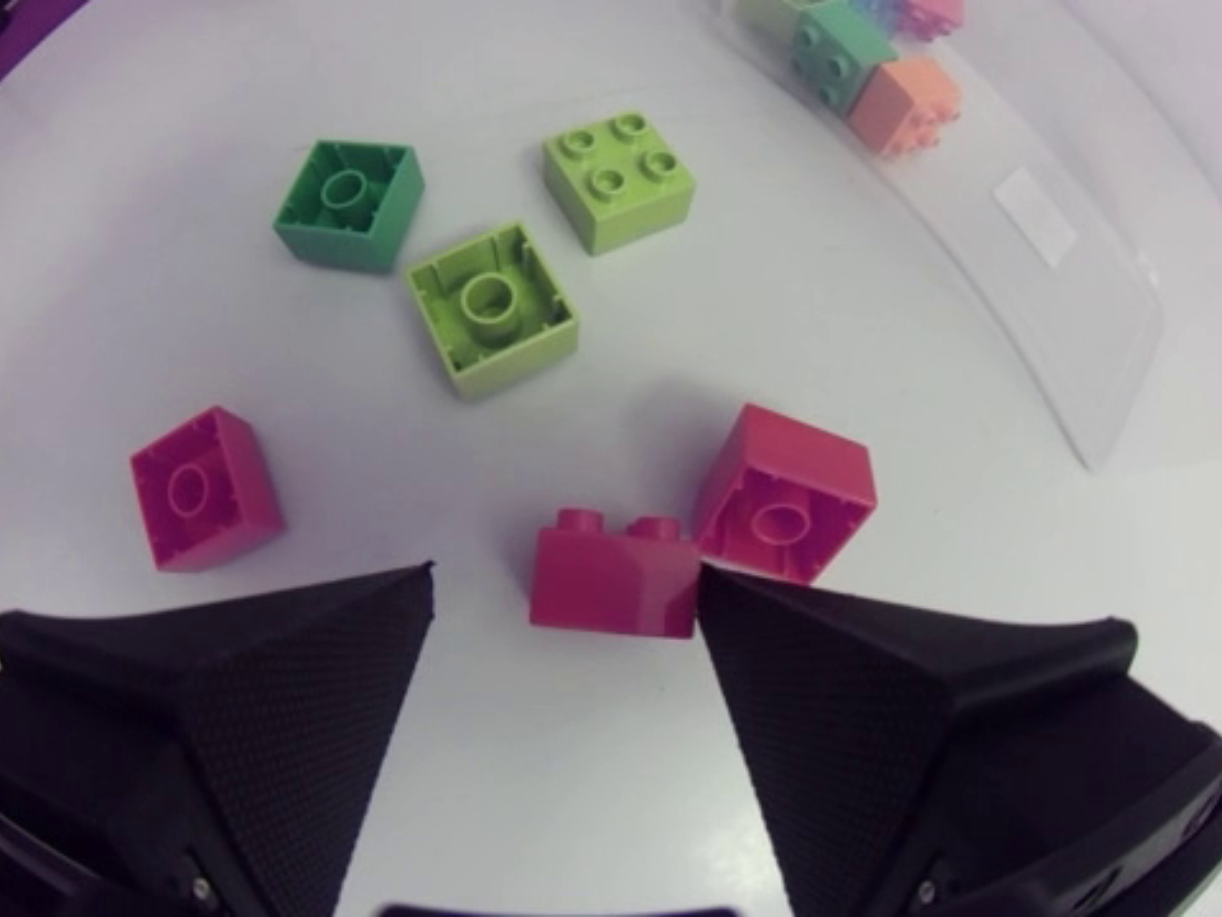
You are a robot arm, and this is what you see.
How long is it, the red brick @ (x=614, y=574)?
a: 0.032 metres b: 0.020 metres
a: 0.032 metres
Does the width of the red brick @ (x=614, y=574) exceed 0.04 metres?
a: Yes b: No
b: No
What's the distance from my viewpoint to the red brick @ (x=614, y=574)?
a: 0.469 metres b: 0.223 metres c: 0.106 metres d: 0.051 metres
c: 0.106 metres
